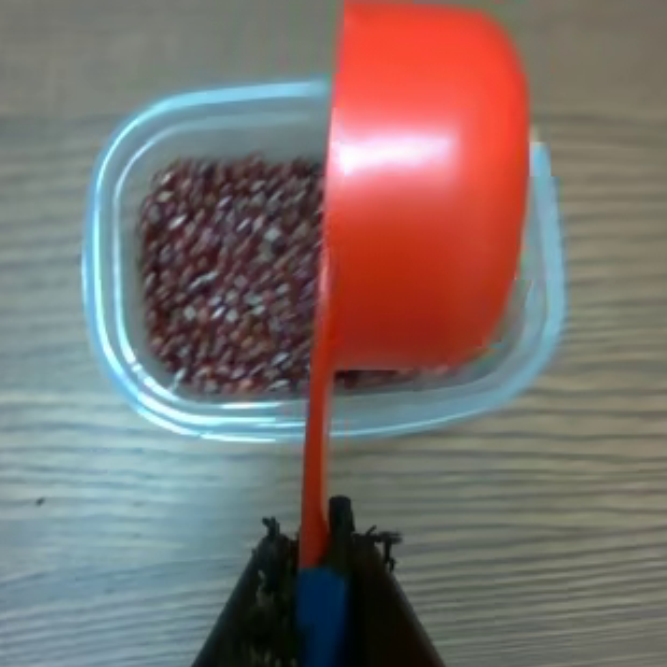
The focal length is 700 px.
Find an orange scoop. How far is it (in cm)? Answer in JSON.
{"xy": [427, 173], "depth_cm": 9.1}
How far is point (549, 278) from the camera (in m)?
0.24
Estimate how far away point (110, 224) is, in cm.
22.9
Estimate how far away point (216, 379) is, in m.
0.26
